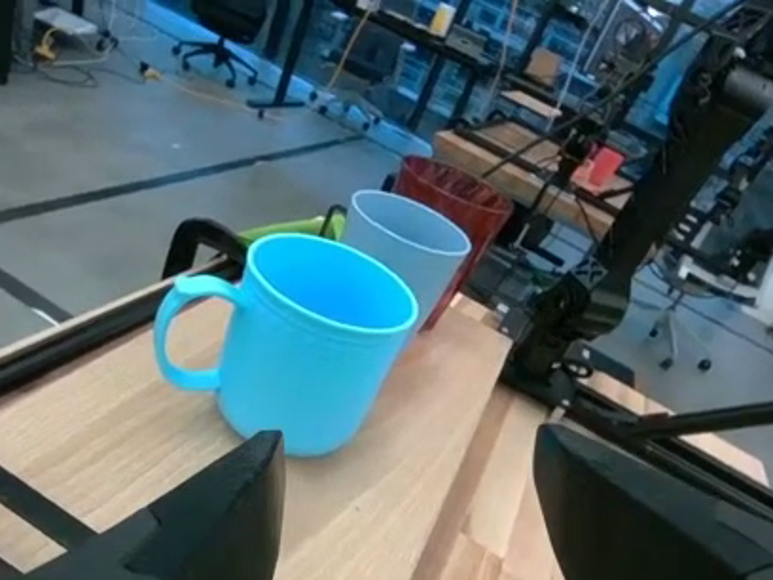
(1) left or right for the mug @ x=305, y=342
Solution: Going by the photo, left.
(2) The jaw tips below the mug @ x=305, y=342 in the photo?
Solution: Yes.
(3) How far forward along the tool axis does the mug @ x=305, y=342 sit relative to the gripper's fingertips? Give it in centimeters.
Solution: 15.9 cm forward.
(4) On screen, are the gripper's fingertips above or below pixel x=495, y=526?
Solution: In the picture, the gripper's fingertips are above pixel x=495, y=526.
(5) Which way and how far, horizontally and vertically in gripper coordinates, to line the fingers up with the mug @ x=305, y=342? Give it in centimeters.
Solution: Move the gripper 3.1 cm left and 3.5 cm down.
